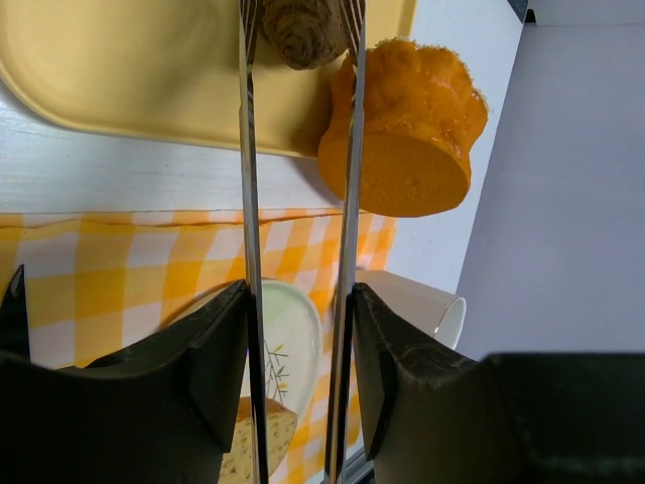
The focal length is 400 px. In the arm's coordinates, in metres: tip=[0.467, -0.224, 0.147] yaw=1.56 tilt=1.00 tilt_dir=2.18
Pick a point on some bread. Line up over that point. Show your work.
Bread: pixel (236, 464)
Where the gripper would land: (143, 229)
Gap right in the image ≈ 0.033 m
Gap up in the image ≈ -0.197 m
Image right, in the arm's axes = (cos(yaw), sin(yaw)) = (cos(1.56), sin(1.56)) = (0.011, 1.000)
Image up, in the arm's axes = (-sin(yaw), cos(yaw)) = (-1.000, 0.011)
Move = gap right × image right + gap up × image up = 0.033 × (0.011, 1.000) + (-0.197) × (-1.000, 0.011) = (0.197, 0.031) m
Target = tip + move = (0.467, -0.224) + (0.197, 0.031) = (0.664, -0.193) m
Length of the move = √(0.197² + 0.031²) = 0.199 m
Lined up to begin with (within 0.02 m)? 0.199 ≥ 0.02, so no
